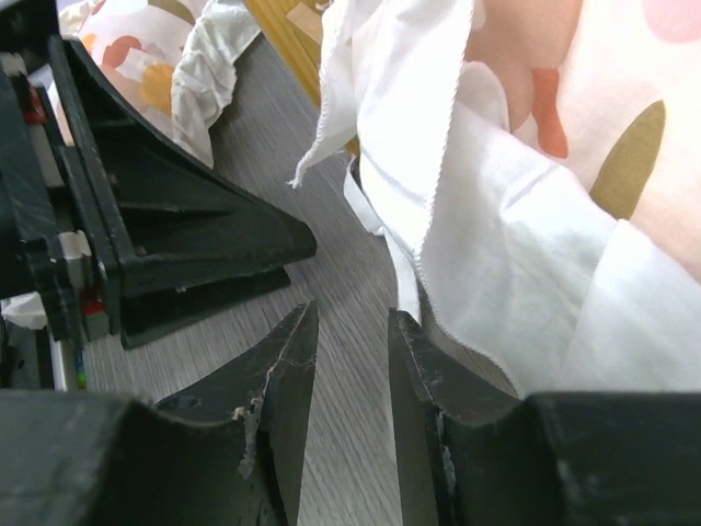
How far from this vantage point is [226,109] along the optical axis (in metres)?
0.365

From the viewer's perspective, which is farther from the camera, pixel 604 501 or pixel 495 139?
pixel 495 139

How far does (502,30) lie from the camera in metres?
0.132

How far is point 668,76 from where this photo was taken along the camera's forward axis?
0.347 feet

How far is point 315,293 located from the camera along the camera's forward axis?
262 millimetres

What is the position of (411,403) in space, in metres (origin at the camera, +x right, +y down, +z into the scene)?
(0.011, 0.025, 0.082)

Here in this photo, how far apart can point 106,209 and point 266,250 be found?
2.32 inches

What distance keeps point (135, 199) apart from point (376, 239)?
12.8 cm

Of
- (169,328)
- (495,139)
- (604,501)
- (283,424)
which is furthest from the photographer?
(169,328)

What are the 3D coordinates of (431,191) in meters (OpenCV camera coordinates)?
(0.019, -0.016, 0.109)

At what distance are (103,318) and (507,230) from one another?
0.140m

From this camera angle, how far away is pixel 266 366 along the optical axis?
94 mm

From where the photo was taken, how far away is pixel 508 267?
112 mm

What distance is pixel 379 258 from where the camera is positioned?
0.834 feet

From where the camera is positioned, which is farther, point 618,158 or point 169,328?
point 169,328

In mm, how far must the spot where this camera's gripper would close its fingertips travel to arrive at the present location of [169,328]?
97

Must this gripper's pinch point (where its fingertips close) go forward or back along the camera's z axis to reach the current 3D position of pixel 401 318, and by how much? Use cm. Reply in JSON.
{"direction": "back", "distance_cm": 1.9}

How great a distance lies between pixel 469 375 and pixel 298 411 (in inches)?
1.58

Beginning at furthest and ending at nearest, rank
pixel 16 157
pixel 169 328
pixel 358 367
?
1. pixel 358 367
2. pixel 169 328
3. pixel 16 157

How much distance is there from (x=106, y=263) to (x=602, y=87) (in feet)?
0.477

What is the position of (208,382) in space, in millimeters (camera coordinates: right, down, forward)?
(-26, 22, 86)

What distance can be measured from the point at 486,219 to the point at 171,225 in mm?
117

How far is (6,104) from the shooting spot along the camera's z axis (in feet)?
0.524

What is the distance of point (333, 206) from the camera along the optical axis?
0.925ft

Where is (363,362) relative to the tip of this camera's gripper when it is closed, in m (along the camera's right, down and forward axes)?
(0.006, 0.031, 0.084)

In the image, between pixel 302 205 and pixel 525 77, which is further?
pixel 302 205

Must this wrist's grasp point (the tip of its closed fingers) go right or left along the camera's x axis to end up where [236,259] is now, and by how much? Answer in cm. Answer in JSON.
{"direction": "left", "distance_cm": 4.3}
